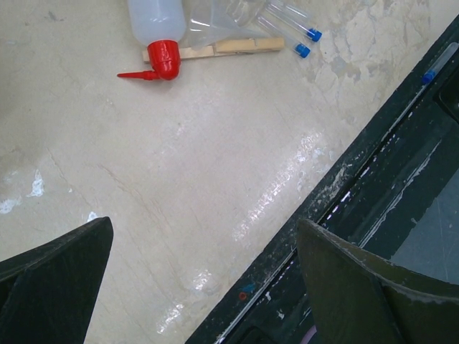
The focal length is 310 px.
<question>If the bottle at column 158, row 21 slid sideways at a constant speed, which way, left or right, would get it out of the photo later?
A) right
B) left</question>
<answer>A</answer>
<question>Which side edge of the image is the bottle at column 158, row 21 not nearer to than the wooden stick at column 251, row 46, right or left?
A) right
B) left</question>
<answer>A</answer>
